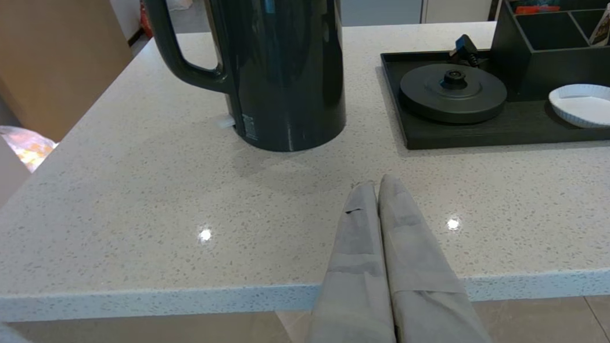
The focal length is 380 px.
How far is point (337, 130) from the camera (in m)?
0.466
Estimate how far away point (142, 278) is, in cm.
32.5
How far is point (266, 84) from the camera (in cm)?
39.3
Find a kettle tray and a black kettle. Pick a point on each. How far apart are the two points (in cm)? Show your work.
Kettle tray: at (527, 124), depth ≈ 47.3 cm
Black kettle: at (283, 69), depth ≈ 38.4 cm
Offset in the image plane ≈ 29.6 cm
Depth offset = 47.3 − 38.4 = 8.9 cm
Straight-line distance = √(offset in the image plane² + depth offset²) = √(29.6² + 8.9²) = 30.9 cm
